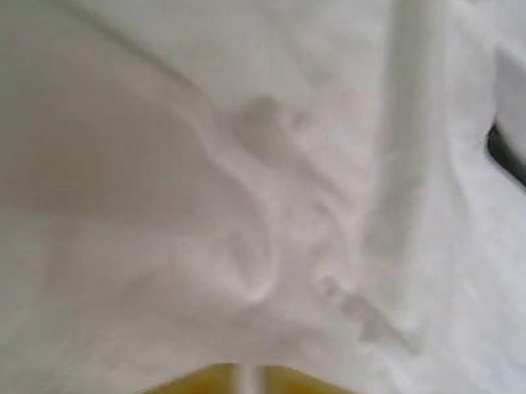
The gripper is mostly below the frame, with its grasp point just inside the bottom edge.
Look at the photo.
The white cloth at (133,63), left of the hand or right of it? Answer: Left
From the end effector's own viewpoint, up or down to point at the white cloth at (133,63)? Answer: Up
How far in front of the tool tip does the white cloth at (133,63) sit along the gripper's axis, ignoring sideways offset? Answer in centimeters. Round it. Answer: Approximately 9cm
